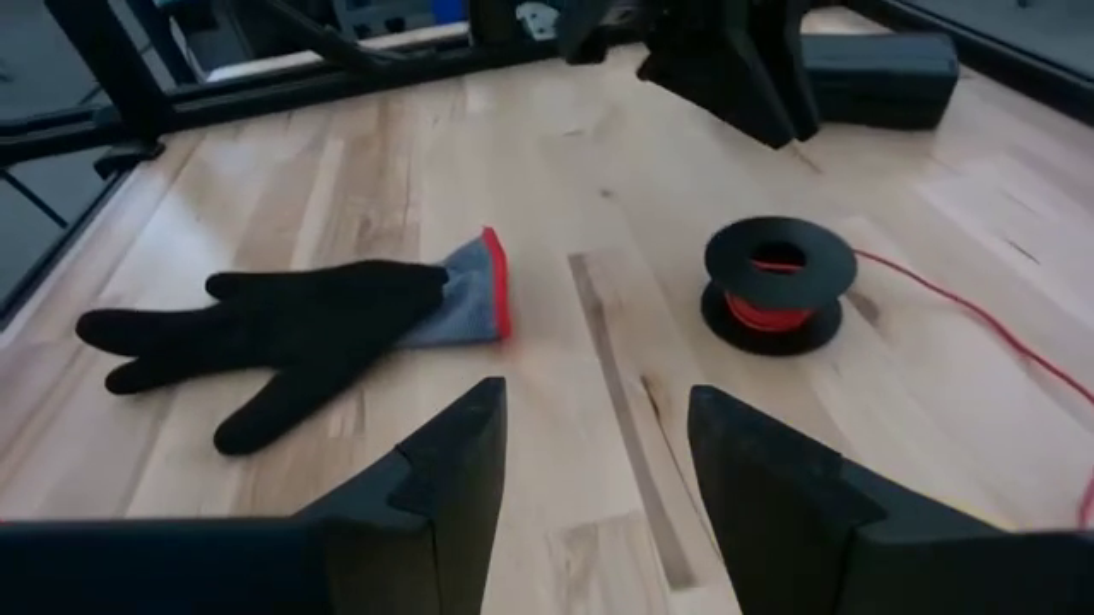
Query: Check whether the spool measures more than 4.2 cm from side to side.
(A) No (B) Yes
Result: B
